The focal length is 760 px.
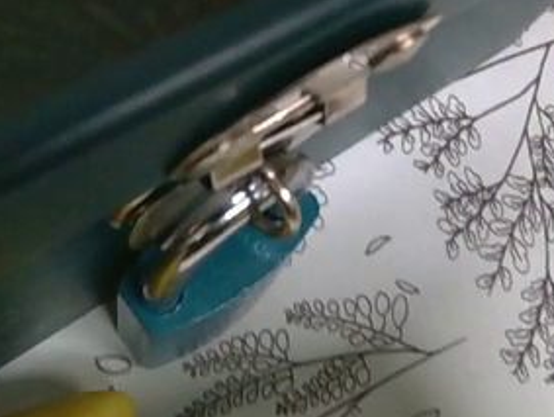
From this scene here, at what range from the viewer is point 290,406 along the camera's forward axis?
11.0cm

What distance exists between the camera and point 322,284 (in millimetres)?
116

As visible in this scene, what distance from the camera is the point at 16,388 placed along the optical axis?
4.04 inches

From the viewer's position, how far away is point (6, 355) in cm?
9.7

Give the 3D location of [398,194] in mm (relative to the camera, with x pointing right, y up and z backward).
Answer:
(20, 2, -123)

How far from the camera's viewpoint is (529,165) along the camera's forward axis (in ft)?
0.43

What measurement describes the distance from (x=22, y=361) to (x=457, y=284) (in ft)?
0.21

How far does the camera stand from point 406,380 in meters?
0.12

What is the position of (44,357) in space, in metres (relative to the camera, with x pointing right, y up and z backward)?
(-0.030, -0.019, -0.104)

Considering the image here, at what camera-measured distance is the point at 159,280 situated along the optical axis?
8.4cm

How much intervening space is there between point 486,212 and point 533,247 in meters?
0.01

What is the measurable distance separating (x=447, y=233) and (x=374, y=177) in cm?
1.5

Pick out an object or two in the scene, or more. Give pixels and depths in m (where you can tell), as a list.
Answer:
- padlock [208, 275]: 0.088 m
- metal hasp [325, 92]

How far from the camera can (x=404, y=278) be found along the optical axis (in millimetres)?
119
